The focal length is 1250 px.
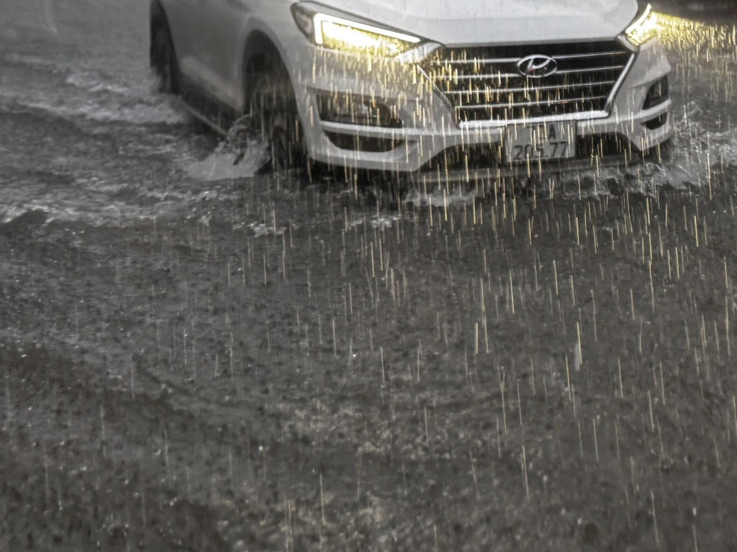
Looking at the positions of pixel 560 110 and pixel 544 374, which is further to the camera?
pixel 560 110

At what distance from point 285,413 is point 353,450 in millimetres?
346

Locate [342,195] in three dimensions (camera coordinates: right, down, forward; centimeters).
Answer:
(-12, -39, 608)

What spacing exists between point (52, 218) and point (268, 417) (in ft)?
9.11

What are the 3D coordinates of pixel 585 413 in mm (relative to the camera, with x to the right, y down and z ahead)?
(639, 401, 3679)

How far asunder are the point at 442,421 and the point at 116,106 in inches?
248

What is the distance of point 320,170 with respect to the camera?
5.92 m

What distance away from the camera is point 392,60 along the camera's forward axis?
554cm

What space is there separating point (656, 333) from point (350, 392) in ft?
3.74

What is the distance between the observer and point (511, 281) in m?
4.93

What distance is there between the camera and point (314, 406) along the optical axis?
3832mm

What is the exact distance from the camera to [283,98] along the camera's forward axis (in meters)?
6.12

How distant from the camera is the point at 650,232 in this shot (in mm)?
5575

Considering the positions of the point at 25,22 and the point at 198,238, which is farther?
the point at 25,22

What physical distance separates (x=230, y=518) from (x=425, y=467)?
54cm

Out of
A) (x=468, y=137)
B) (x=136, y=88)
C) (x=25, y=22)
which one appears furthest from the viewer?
(x=25, y=22)

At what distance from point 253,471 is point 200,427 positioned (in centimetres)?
35

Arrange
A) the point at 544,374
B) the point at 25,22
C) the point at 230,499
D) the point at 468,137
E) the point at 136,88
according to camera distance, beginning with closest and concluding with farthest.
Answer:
the point at 230,499
the point at 544,374
the point at 468,137
the point at 136,88
the point at 25,22

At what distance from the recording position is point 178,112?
352 inches

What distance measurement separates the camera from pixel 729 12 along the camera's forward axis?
1924cm

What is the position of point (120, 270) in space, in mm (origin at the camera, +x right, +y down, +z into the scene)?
(-1010, -34, 5294)

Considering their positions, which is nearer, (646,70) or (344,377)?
(344,377)

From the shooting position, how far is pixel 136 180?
6.90m
